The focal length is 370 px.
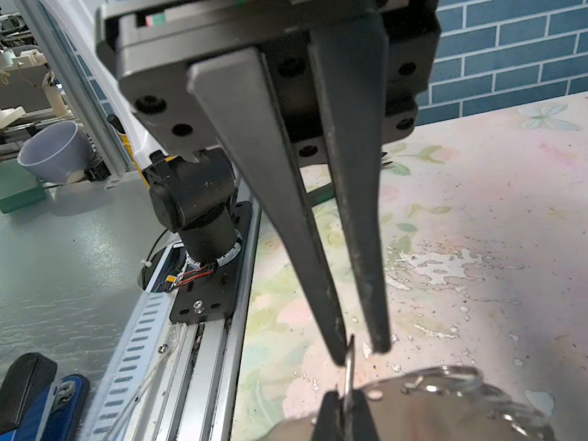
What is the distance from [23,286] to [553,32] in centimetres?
92.8

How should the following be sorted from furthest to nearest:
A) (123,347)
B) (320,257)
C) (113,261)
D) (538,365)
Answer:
(113,261) > (123,347) > (538,365) > (320,257)

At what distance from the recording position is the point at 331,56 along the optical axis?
8.8 centimetres

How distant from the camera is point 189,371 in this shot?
0.387 m

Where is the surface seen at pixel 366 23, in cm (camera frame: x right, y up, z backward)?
(1.8, 4.6, -8.7)

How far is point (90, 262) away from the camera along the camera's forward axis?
1.851ft

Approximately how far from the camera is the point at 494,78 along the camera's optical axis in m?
0.642

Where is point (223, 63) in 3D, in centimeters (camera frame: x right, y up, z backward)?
(-1.7, 3.6, -9.1)

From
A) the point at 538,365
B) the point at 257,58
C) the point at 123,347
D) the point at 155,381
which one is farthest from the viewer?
the point at 123,347

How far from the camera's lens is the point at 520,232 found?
400 mm

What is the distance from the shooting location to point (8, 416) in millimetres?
327

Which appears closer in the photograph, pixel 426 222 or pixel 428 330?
pixel 428 330

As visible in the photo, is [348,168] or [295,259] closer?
[348,168]

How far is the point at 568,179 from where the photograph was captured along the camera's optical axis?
44.5cm

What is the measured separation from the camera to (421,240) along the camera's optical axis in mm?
430

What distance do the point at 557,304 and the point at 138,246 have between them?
1.740 feet

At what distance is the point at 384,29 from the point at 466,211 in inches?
16.23

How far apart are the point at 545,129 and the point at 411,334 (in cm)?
42.6

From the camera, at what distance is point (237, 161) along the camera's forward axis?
0.327 feet

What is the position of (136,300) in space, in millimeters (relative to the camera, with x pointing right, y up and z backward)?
(-187, -89, -479)

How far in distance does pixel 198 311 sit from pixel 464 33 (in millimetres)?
595

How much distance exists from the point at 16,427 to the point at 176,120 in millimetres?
326
